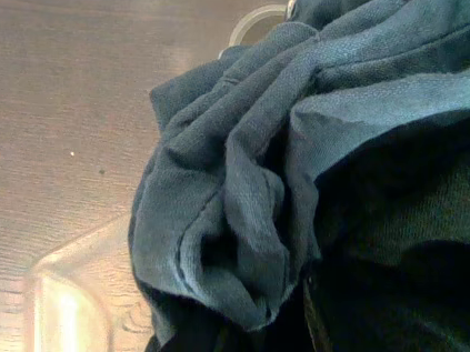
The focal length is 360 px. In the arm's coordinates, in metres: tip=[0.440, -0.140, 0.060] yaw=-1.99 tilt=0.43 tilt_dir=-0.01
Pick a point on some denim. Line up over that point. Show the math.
Denim: pixel (448, 40)
Where the gripper would land: (274, 280)
Gap right in the image ≈ 0.041 m
Gap up in the image ≈ 0.061 m
Image right, in the arm's axes = (cos(yaw), sin(yaw)) = (cos(-1.99), sin(-1.99)) = (-0.407, -0.913)
Image up, in the arm's axes = (-sin(yaw), cos(yaw)) = (0.913, -0.407)
Move = gap right × image right + gap up × image up = 0.041 × (-0.407, -0.913) + 0.061 × (0.913, -0.407) = (0.039, -0.062) m
Target = tip + move = (0.440, -0.140) + (0.039, -0.062) = (0.479, -0.202) m
Distance to move = √(0.039² + (-0.062)²) = 0.073 m
Lined up already (within 0.02 m)? 0.073 ≥ 0.02, so no
